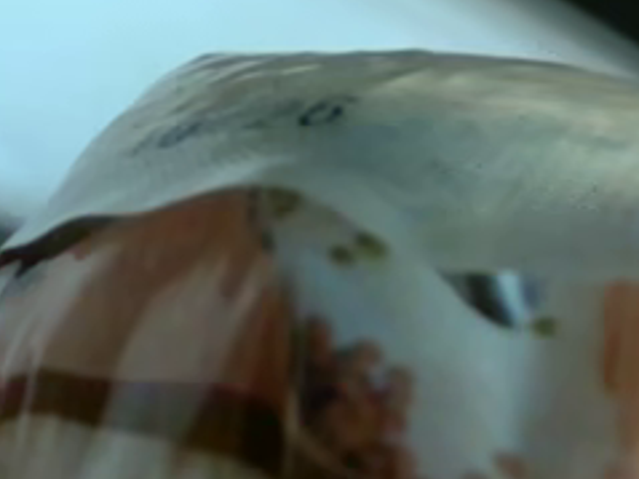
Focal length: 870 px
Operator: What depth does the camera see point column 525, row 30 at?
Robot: 22.9 inches.
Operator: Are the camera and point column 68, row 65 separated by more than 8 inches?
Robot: Yes.
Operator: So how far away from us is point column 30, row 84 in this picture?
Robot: 19.4 inches.
